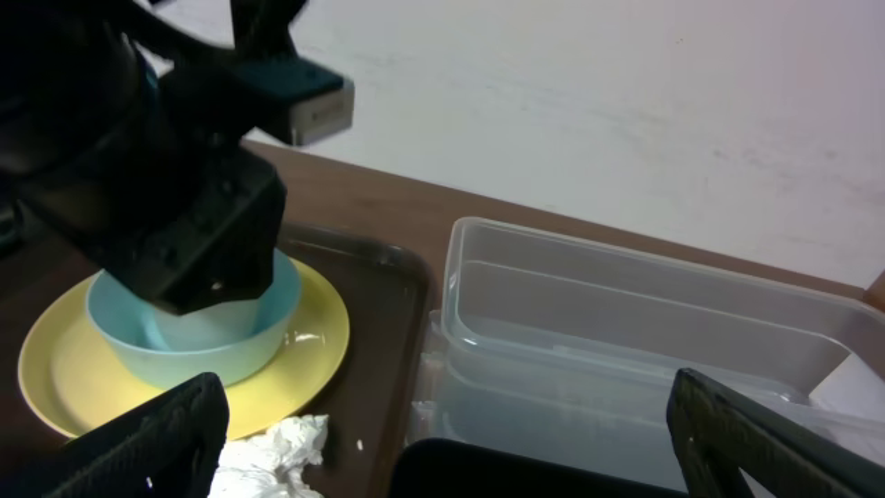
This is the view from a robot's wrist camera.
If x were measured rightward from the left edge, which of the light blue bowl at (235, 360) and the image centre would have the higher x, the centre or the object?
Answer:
the centre
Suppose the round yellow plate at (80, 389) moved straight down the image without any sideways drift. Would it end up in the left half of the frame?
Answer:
yes
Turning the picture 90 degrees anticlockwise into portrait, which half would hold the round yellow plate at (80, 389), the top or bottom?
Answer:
bottom
